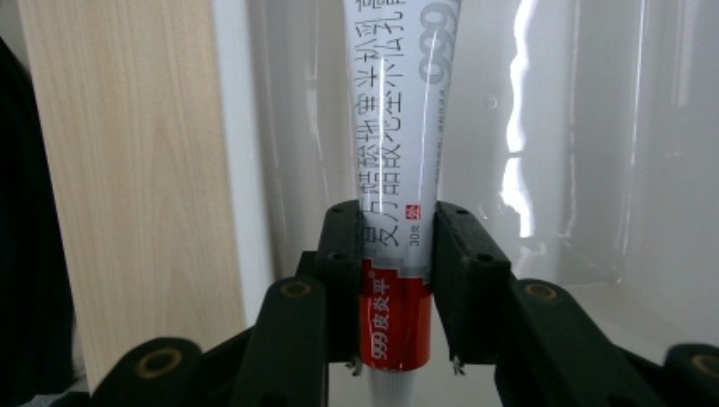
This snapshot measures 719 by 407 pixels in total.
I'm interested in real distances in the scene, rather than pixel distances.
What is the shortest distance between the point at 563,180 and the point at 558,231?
29 millimetres

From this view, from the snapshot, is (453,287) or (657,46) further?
(657,46)

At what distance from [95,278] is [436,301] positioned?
0.227 m

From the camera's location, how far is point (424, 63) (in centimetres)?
8.1

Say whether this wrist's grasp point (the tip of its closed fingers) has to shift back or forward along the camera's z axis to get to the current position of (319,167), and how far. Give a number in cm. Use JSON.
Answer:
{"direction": "forward", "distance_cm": 9.6}

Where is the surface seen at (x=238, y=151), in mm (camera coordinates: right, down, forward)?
(-68, -29, 209)

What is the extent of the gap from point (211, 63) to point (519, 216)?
19.1cm

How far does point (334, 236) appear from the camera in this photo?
0.082 m

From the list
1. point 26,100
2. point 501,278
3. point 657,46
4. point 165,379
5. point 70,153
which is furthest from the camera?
point 26,100

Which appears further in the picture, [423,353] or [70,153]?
[70,153]

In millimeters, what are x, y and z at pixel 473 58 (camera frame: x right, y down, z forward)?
(61, -76, 194)

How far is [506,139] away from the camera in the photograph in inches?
7.90

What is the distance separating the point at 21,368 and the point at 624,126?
1.549ft

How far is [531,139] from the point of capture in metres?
0.200

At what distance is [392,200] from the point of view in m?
0.088

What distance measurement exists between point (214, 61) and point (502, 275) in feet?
0.628

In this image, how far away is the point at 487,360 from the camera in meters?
0.075

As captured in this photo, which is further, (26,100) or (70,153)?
(26,100)

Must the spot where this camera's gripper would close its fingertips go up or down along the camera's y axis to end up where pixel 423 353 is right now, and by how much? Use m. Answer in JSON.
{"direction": "down", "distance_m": 0.032}

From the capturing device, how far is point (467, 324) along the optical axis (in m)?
0.074

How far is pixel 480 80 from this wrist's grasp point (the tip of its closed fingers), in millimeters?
124

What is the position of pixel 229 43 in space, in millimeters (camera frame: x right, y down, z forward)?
(-70, -87, 199)

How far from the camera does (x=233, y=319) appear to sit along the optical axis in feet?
0.740

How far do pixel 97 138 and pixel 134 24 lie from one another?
67 millimetres

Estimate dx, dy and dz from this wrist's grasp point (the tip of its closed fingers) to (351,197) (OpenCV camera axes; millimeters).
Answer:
(-13, -10, 99)

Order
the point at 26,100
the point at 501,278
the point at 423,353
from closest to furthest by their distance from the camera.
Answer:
the point at 501,278, the point at 423,353, the point at 26,100

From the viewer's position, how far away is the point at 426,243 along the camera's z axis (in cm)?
9.1
